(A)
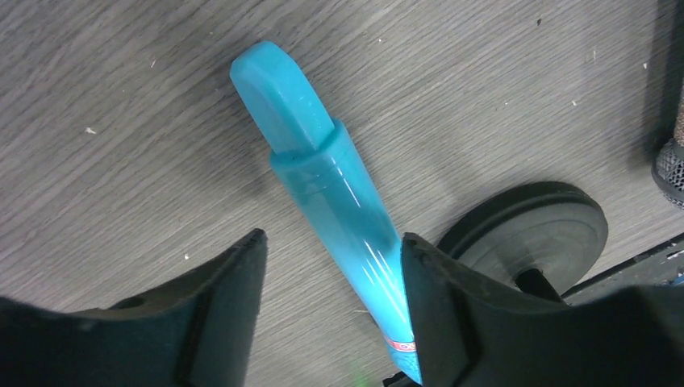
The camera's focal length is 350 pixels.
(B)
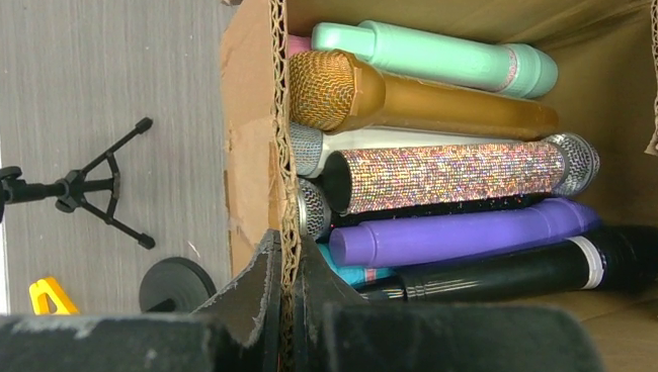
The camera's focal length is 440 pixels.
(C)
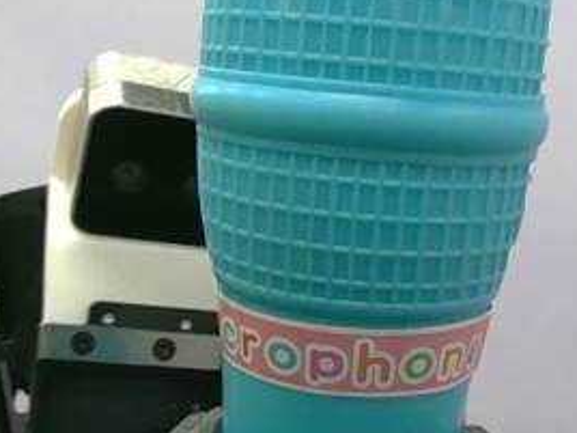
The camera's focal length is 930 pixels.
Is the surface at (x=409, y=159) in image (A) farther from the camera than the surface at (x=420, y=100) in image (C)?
yes
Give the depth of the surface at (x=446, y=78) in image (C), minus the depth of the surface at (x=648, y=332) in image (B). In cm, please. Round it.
-14
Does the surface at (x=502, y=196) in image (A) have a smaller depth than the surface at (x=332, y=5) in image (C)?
no
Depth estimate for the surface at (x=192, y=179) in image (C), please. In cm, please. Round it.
24
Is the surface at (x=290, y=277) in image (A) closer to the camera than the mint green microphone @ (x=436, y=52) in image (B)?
yes
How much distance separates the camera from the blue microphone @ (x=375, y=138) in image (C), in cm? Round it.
10
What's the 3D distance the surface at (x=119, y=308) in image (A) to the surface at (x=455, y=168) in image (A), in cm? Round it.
15
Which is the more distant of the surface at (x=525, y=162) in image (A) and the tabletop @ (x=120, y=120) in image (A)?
surface at (x=525, y=162) in image (A)
